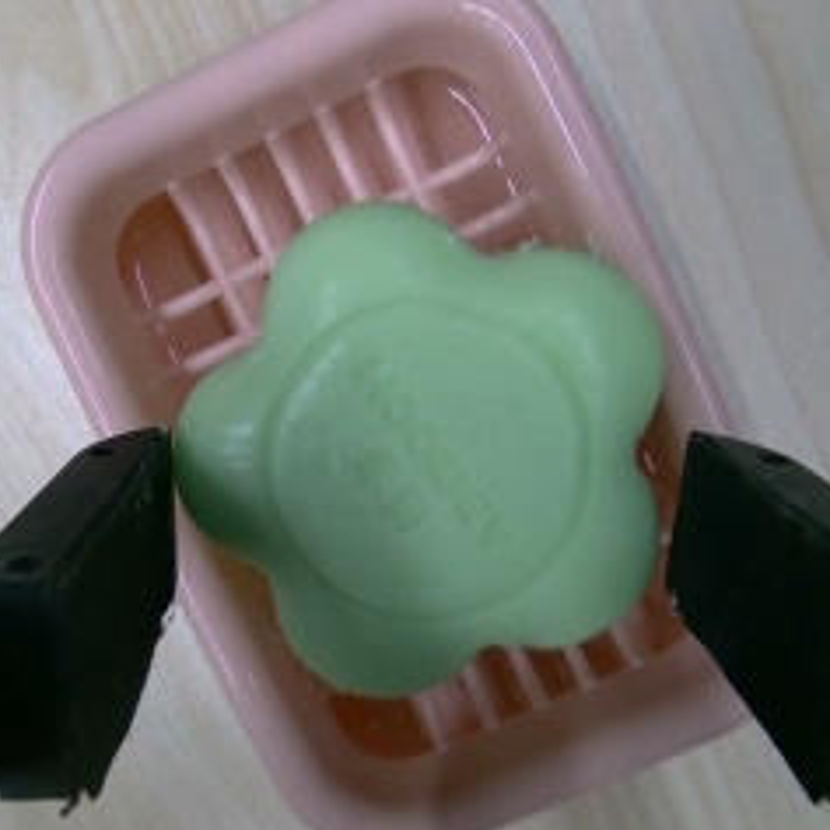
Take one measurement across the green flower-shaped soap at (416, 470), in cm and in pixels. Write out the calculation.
Actual size ≈ 6.2 cm
Edge pixels: (408, 696), (427, 217)
Apparent size = √((427 - 408)² + (696 - 217)²) = 479 px
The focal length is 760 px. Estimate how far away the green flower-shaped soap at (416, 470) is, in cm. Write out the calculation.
Distance from the camera = focal length × actual size / apparent size = 760 × 6.2 / 479 = 9.8 cm
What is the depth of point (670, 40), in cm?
13.5
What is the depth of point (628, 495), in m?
0.095
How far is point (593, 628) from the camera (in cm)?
9.6
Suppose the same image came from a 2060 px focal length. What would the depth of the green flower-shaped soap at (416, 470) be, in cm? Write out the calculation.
Distance from the camera = focal length × actual size / apparent size = 2060 × 6.2 / 479 = 26.7 cm
